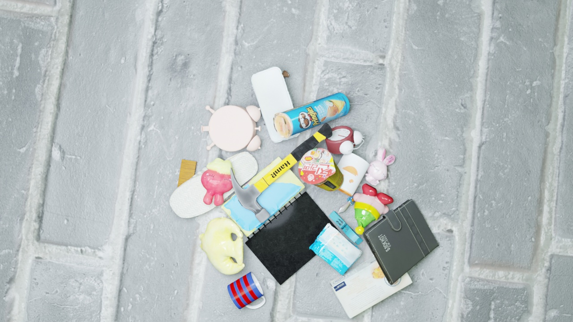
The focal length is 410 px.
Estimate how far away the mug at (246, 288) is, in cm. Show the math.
Edges: (239, 278), (256, 308)
Real span ≈ 10.0 cm
Span in pixels = √((256 − 239)² + (308 − 278)²) = 34 px
Distance = focal length × real span ÷ span in pixels = 410 × 10.0 ÷ 34 = 120.6 cm
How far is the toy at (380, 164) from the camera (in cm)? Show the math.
Edges: (385, 150), (369, 183)
Real span ≈ 10.9 cm
Span in pixels = √((385 − 369)² + (183 − 150)²) = 37 px
Distance = focal length × real span ÷ span in pixels = 410 × 10.9 ÷ 37 = 120.8 cm
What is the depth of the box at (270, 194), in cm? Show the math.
Edges: (233, 220), (292, 171)
Real span ≈ 21.9 cm
Span in pixels = √((292 − 233)² + (220 − 171)²) = 77 px
Distance = focal length × real span ÷ span in pixels = 410 × 21.9 ÷ 77 = 116.6 cm
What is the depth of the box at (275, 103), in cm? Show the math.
Edges: (264, 69), (287, 139)
Real span ≈ 21.0 cm
Span in pixels = √((287 − 264)² + (139 − 69)²) = 74 px
Distance = focal length × real span ÷ span in pixels = 410 × 21.0 ÷ 74 = 116.4 cm
